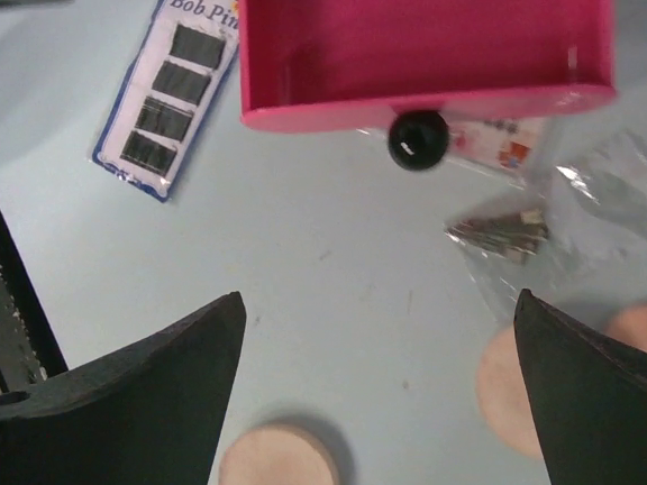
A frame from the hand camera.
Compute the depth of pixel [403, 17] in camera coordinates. About 25.0 cm
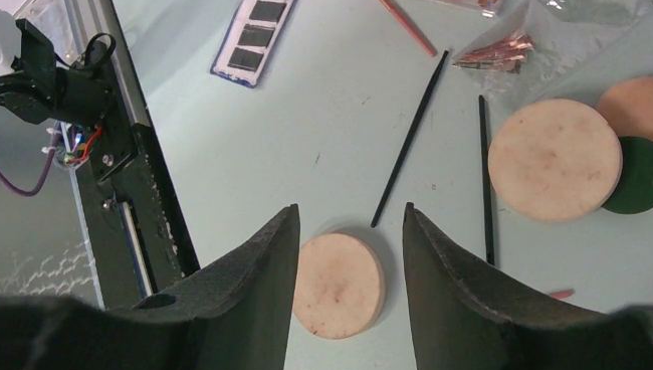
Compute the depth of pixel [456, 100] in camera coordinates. About 35.5 cm
